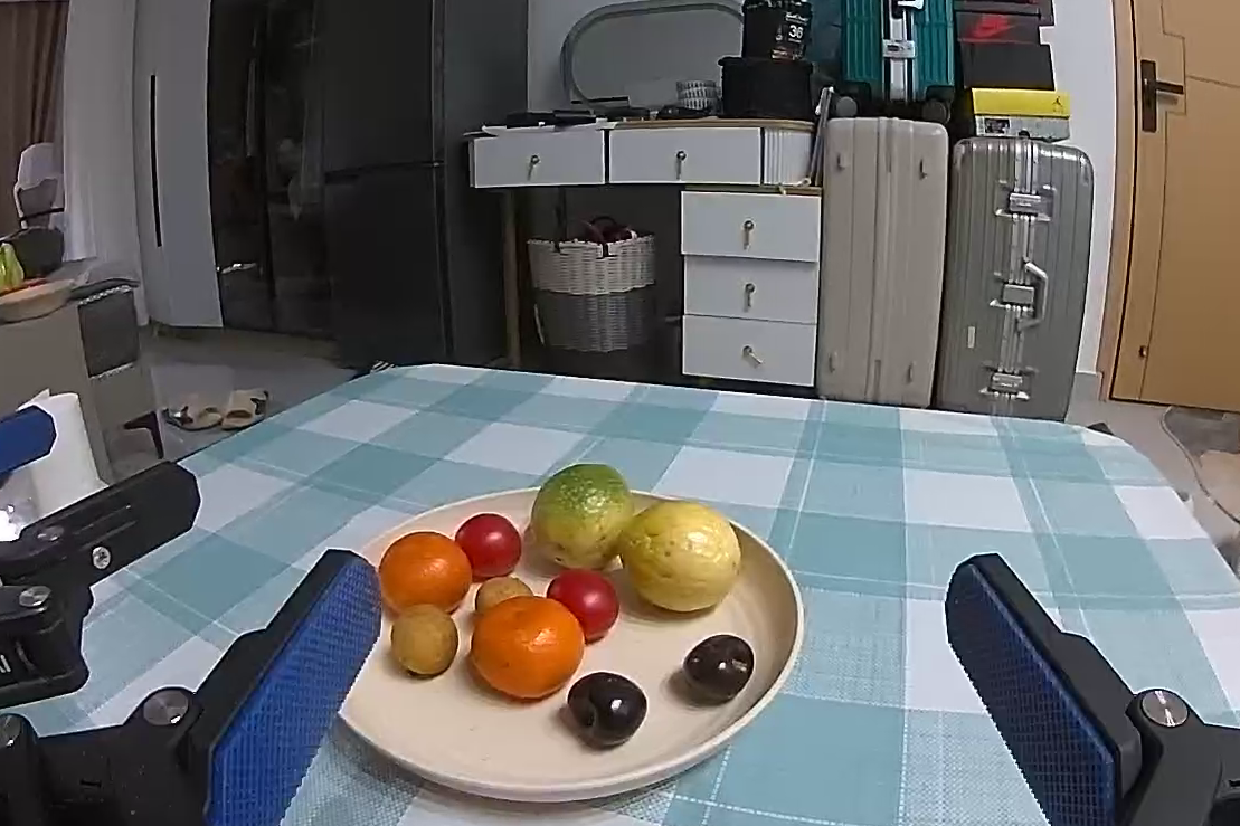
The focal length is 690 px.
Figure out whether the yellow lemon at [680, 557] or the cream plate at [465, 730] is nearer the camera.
The cream plate, by the look of it.
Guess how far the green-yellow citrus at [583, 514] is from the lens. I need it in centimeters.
About 30.0 cm from the camera.
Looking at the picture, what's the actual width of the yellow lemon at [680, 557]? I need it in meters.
About 0.051 m, judging by the image.
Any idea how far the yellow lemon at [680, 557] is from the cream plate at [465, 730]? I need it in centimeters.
They're about 10.9 cm apart.
